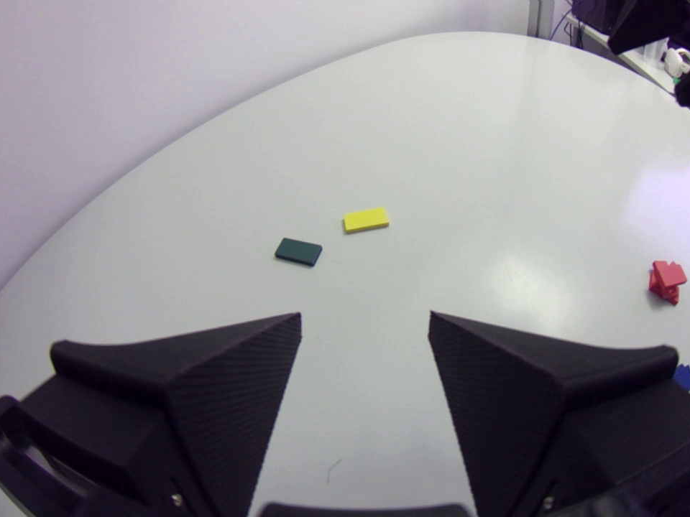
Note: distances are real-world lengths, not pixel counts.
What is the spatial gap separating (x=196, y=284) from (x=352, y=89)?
39.7 centimetres

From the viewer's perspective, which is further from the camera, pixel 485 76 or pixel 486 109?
pixel 485 76

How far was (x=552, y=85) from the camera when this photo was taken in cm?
45.0

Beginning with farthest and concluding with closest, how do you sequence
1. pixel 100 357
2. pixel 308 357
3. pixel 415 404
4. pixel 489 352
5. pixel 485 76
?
1. pixel 485 76
2. pixel 308 357
3. pixel 415 404
4. pixel 489 352
5. pixel 100 357

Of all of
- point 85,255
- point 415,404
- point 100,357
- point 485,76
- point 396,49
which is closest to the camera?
point 100,357

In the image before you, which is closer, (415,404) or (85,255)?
(415,404)

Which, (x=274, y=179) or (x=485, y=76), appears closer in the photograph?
(x=274, y=179)

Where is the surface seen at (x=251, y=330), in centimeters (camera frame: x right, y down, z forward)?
(-2.7, 2.1, 9.0)

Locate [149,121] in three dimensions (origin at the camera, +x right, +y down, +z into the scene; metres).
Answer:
(-0.342, -0.227, 0.453)

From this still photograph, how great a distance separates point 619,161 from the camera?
0.317m

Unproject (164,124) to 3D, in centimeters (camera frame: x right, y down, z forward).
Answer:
(-32.1, -22.7, 47.5)

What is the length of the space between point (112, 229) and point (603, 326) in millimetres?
585

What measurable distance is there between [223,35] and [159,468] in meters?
0.607

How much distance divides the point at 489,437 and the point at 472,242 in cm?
23.1

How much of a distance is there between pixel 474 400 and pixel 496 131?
1.303ft

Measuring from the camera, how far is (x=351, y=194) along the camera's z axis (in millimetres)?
340

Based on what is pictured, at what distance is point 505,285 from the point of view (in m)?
0.251

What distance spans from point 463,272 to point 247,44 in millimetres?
530

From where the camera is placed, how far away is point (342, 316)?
0.857ft

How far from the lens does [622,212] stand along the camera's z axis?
0.269 m

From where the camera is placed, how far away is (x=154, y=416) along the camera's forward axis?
48 millimetres

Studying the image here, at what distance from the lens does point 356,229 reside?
307 mm

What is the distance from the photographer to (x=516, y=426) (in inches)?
2.47
